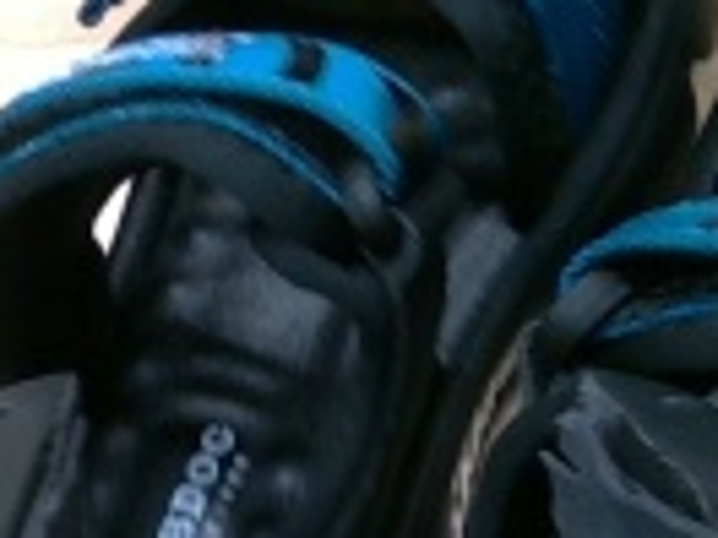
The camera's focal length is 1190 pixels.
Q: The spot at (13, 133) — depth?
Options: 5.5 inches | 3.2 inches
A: 5.5 inches
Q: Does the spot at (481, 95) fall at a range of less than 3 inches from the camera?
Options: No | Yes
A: No
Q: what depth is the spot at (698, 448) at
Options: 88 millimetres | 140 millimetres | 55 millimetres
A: 88 millimetres
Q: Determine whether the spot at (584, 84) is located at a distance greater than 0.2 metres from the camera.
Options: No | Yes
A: No
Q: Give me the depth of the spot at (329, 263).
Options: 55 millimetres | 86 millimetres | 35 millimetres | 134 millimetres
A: 134 millimetres
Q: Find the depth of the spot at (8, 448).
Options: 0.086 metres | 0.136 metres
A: 0.086 metres
